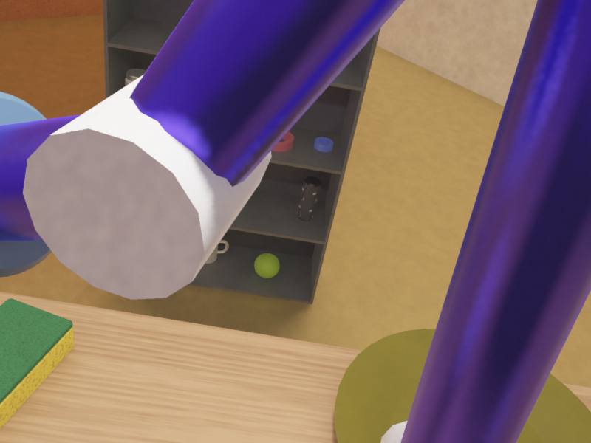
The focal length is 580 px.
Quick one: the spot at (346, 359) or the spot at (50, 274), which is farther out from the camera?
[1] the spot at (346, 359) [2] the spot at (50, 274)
[2] the spot at (50, 274)
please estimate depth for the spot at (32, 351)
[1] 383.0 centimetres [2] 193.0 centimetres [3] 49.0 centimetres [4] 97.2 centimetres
[3] 49.0 centimetres
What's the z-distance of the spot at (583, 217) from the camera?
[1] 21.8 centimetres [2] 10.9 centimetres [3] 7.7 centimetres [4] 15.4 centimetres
[4] 15.4 centimetres
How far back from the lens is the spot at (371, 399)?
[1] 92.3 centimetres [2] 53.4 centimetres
[2] 53.4 centimetres
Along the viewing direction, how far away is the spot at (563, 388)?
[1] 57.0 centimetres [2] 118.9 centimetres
[1] 57.0 centimetres
